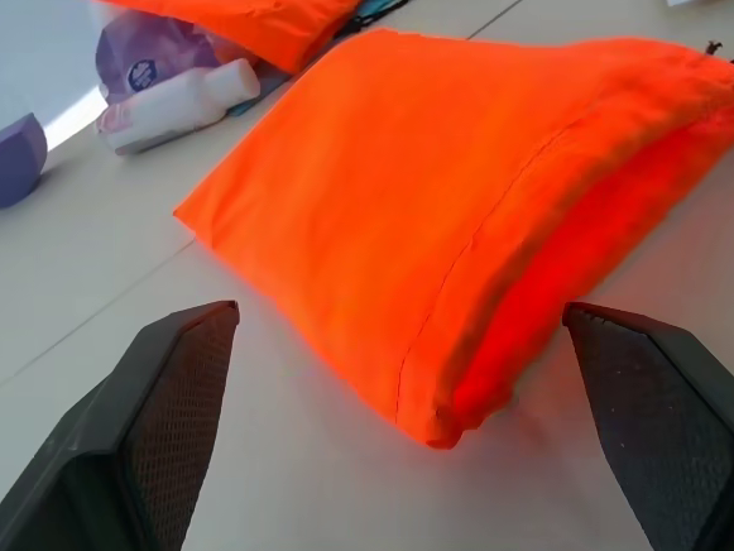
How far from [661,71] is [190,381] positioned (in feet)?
0.43

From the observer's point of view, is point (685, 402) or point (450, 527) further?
point (450, 527)

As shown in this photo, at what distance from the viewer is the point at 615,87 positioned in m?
0.12

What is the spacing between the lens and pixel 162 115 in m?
0.36

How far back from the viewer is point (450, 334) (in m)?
0.10

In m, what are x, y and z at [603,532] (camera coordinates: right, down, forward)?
(0.044, 0.048, 0.092)

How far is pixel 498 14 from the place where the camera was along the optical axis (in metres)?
0.28

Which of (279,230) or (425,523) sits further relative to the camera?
(279,230)

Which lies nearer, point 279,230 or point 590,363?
point 590,363

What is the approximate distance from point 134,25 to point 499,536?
0.42 meters

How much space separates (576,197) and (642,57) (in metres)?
0.06

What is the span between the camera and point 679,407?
6.8cm

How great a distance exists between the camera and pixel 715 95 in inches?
4.87

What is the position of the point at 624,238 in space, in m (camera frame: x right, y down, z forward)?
(0.068, -0.010, 0.132)

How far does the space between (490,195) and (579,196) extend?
0.060 ft

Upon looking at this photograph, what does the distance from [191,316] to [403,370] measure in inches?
1.81

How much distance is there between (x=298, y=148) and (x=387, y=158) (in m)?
0.06

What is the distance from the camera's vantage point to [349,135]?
0.589 feet

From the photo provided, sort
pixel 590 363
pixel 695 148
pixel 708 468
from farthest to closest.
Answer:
1. pixel 695 148
2. pixel 590 363
3. pixel 708 468

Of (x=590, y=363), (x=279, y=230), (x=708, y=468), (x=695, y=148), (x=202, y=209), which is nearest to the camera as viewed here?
(x=708, y=468)

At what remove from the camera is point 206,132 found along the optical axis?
0.36 metres

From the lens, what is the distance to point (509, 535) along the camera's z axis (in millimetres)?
99

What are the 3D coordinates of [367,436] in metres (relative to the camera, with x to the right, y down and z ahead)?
(0.000, 0.042, 0.129)
